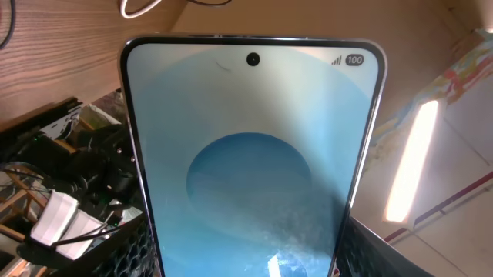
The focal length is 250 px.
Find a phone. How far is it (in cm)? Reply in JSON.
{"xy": [252, 107], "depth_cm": 7.1}
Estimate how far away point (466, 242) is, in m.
2.02
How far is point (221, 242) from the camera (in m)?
0.09
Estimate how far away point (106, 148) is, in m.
0.34
